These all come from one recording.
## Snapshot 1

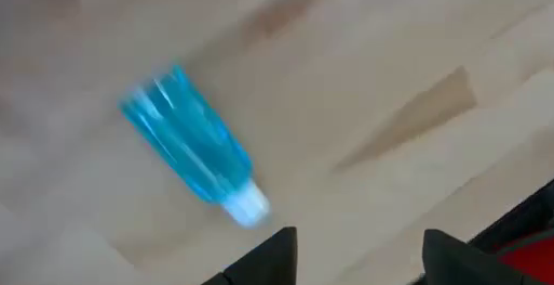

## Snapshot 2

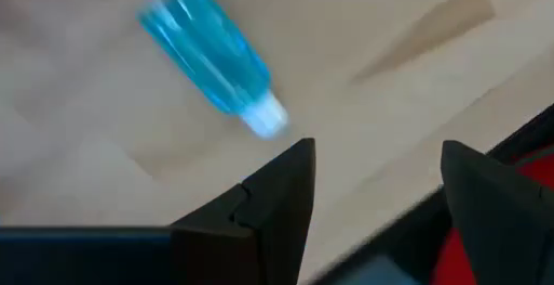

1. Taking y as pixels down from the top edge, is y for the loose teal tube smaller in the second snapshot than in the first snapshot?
Yes
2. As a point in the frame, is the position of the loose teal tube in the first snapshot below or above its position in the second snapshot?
Below
